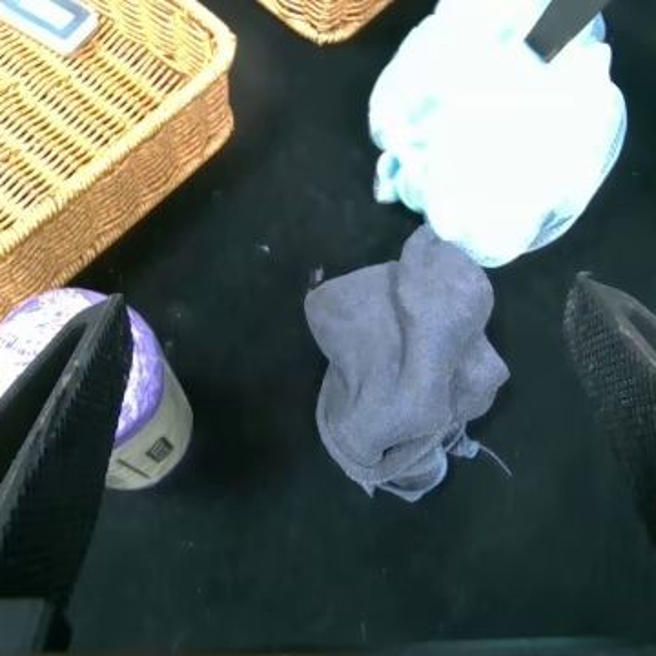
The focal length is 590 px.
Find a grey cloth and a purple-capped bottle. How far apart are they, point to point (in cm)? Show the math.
Grey cloth: at (398, 316), depth ≈ 28.7 cm
Purple-capped bottle: at (155, 421), depth ≈ 21.9 cm
Gap in the image plane ≈ 10.9 cm
Depth gap = 28.7 − 21.9 = 6.8 cm
Straight-line distance = √(gap in the image plane² + depth gap²) = √(10.9² + 6.8²) = 12.8 cm
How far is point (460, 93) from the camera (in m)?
0.27
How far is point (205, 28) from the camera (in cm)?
31.9
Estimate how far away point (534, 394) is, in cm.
33.0
